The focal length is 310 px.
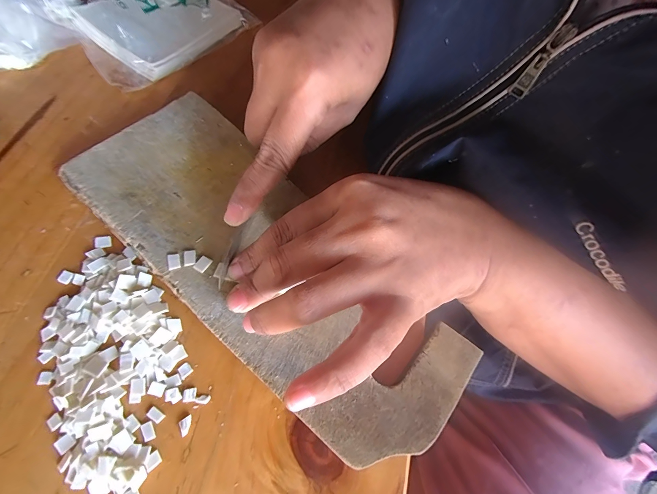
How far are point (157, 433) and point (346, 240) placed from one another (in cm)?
13.8

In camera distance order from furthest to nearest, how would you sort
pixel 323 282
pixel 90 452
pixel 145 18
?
1. pixel 145 18
2. pixel 90 452
3. pixel 323 282

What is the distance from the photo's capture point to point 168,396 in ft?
0.53

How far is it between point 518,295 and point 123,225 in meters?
0.23

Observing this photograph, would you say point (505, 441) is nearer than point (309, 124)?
No

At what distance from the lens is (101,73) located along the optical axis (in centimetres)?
24.8

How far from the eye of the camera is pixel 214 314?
0.553ft

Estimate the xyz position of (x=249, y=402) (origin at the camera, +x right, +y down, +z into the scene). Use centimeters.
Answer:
(-4.3, 8.4, 16.5)

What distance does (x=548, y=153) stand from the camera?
0.535ft

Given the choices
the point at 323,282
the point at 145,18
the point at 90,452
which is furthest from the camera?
the point at 145,18

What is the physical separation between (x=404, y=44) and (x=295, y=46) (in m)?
0.06

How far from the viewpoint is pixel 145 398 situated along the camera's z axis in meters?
0.16

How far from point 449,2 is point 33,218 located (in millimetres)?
274

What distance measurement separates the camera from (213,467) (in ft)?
0.50

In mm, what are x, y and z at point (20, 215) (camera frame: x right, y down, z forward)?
(-195, -20, 194)

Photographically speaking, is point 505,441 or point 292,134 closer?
point 292,134

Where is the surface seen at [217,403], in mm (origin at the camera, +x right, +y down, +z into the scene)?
(-59, 83, 163)

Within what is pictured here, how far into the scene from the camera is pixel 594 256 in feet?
0.44

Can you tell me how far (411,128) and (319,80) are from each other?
0.07m

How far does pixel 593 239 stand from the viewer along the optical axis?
0.435 ft

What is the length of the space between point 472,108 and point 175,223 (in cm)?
19.3

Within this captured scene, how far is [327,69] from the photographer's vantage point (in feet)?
0.50

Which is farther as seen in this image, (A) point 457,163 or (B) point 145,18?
(B) point 145,18
